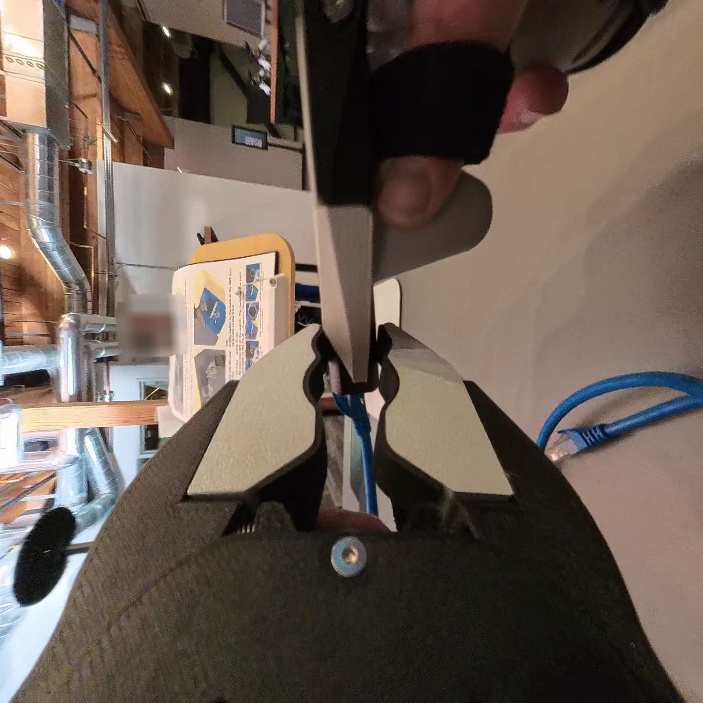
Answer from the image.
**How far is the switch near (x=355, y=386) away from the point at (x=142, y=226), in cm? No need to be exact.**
520 cm

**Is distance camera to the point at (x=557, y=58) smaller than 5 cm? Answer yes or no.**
No

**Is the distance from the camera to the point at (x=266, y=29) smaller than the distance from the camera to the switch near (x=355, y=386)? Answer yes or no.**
No

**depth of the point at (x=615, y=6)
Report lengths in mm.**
91 mm

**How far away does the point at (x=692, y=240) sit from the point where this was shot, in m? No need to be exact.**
0.13 m

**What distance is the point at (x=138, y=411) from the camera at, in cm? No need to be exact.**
248 cm

